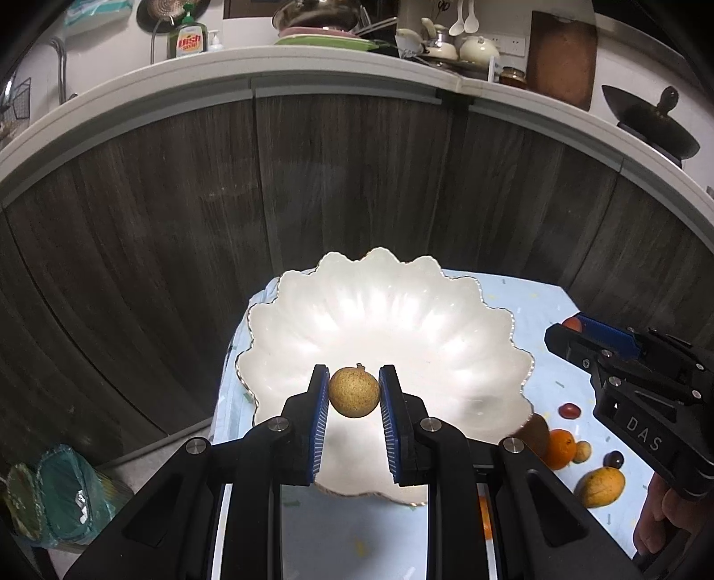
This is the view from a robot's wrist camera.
The straight-line distance between the white scalloped bowl at (375,311) and the small yellow-brown round fruit at (353,389) is 23.8 cm.
Measured from the camera, the white scalloped bowl is 34.7 cm away.
By my estimate, the small yellow-brown round fruit at (353,389) is 11.1 cm from the camera.
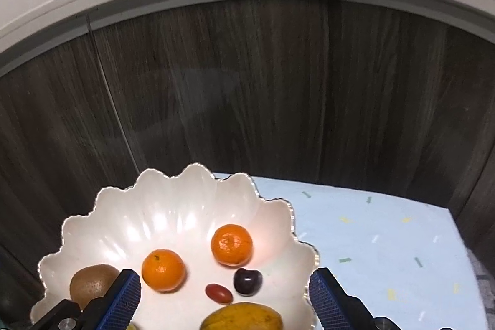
The straight-line distance between the bowl at (177,214) and the orange at (231,242) is 9.2 cm.
Measured from the camera, the orange at (231,242) is 26.4 cm away.
By my estimate, the bowl at (177,214) is 32.3 cm from the camera.
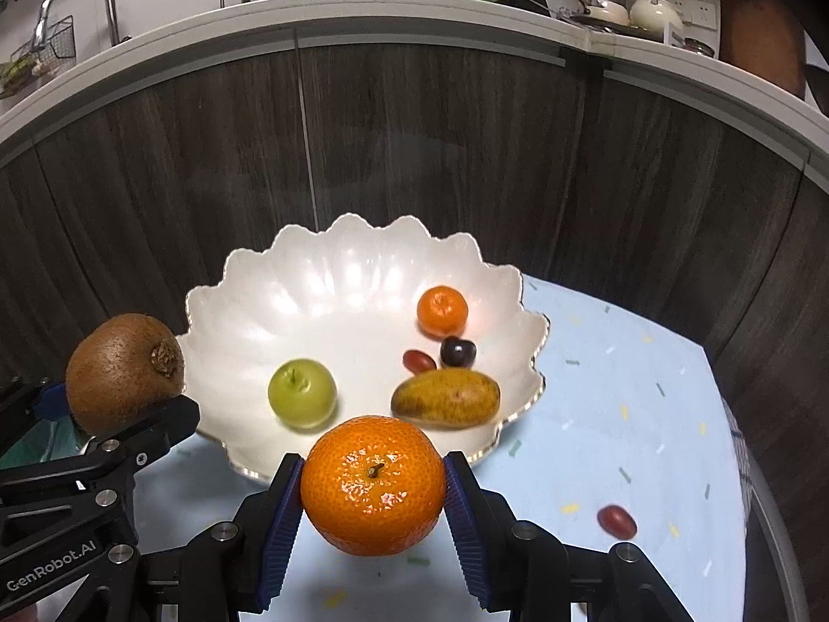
The straight-line distance between the green apple at (303,392) and the small tan round fruit at (125,367) is 13.2 cm.
Measured from the camera, the bowl at (336,296) is 36.3 cm away.
By my estimate, the small tan round fruit at (125,367) is 12.0 cm from the camera.
